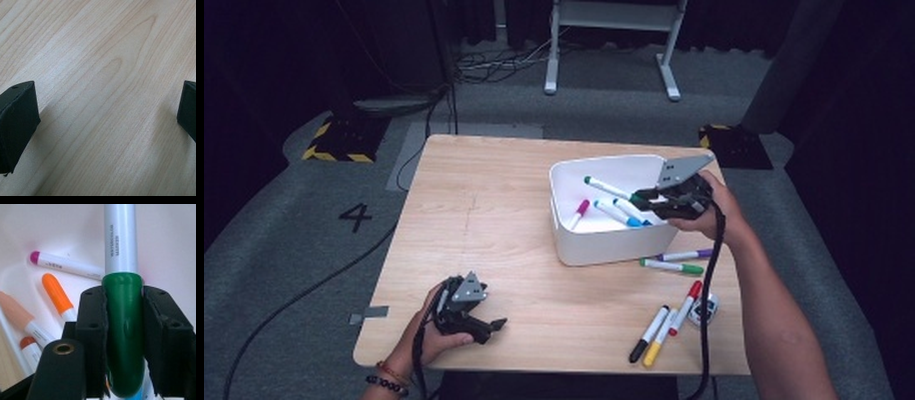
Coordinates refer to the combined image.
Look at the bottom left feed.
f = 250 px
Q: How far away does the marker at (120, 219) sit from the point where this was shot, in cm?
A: 11 centimeters.
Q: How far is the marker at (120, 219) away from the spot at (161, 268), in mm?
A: 179 millimeters.
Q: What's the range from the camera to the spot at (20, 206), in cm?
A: 22 centimeters.
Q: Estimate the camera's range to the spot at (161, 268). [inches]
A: 11 inches.
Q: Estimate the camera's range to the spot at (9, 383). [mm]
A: 244 millimeters.
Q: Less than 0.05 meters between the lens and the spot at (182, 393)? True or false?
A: False.
